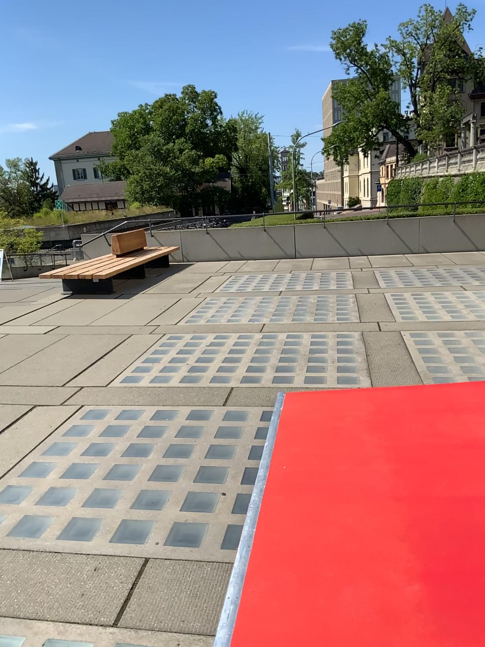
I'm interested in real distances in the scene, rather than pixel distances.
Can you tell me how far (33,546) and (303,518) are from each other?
1.23 m

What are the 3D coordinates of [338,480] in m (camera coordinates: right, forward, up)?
(0.50, 2.76, -0.84)

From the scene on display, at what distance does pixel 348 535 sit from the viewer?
7.60 ft

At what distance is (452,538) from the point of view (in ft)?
7.30

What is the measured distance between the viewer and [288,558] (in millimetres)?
2227

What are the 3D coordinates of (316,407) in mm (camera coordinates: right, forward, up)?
(524, 3787, -638)

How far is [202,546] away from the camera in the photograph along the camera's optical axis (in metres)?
2.44

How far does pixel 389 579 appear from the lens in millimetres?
2045

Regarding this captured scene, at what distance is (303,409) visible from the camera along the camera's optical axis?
3.77 metres

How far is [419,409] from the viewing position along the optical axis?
3.46 metres

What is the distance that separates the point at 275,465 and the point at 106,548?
1.03m

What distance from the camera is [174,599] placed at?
213cm

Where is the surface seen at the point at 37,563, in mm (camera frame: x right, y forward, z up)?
(-890, 2348, -1080)

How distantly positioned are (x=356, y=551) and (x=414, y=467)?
0.73 metres

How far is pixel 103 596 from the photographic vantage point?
7.19ft
